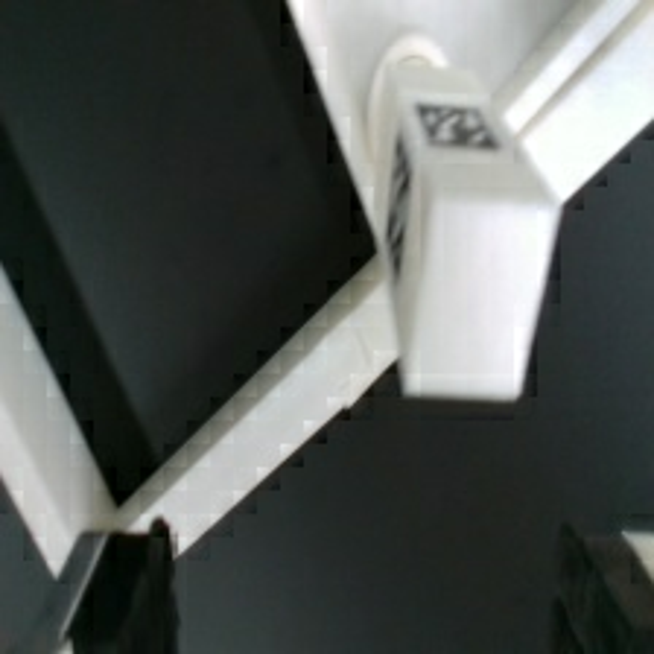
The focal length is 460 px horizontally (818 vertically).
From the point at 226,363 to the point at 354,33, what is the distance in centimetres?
11.7

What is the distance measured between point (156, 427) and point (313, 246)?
112mm

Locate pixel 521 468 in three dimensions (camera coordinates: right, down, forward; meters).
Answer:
(0.097, 0.042, 0.237)

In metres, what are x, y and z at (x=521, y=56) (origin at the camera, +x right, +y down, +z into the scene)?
(0.078, -0.061, 0.190)

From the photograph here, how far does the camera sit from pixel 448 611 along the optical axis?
264 millimetres

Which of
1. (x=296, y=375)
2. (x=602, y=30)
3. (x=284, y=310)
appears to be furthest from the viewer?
(x=284, y=310)

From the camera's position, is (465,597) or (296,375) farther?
(465,597)

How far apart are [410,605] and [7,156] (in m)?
0.26

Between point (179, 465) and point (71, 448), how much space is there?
0.07 meters

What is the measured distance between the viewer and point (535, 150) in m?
0.17

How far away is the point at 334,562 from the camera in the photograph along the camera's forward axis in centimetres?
26.6

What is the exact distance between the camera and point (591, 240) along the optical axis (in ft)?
0.68

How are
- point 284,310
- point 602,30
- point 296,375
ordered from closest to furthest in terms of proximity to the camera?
1. point 602,30
2. point 296,375
3. point 284,310

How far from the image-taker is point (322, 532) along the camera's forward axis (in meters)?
0.26

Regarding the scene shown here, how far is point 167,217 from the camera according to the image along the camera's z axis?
23.4 centimetres

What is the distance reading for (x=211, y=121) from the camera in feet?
0.72

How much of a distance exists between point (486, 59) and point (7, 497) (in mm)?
310

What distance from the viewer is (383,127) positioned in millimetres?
159

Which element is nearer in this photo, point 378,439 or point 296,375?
point 296,375

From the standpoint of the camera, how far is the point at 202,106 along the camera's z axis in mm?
219

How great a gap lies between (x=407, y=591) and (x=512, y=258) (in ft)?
0.60

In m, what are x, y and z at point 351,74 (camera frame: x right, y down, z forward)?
(0.009, -0.061, 0.201)
